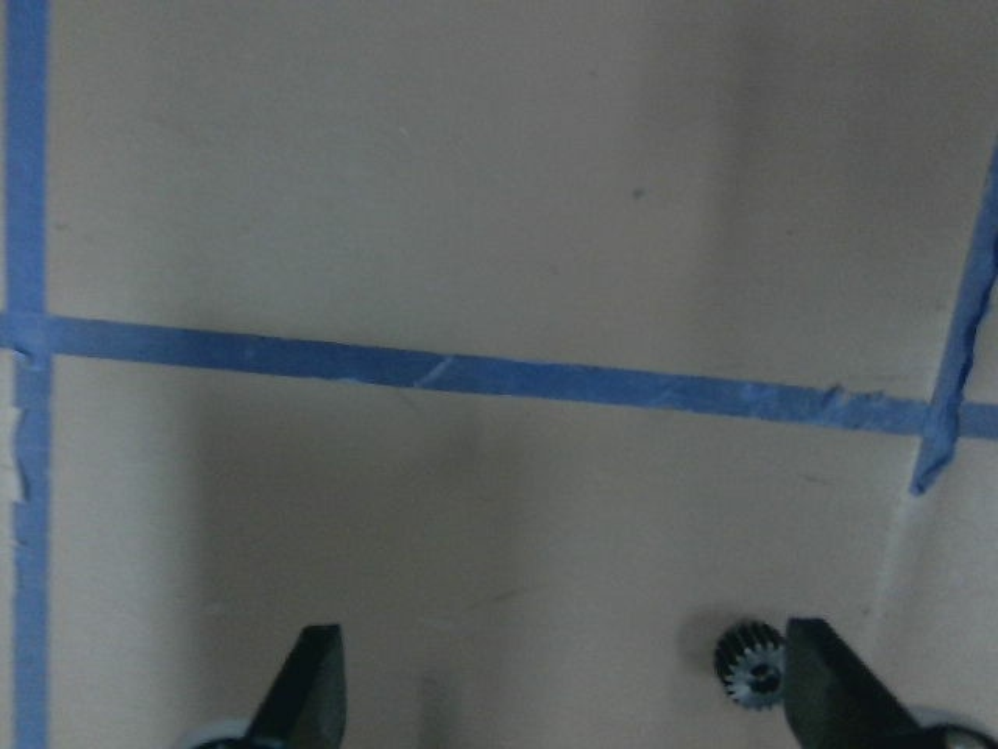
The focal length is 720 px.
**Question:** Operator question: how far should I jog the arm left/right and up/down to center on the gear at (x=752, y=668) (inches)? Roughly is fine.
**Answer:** right: 2 inches; down: 1 inch

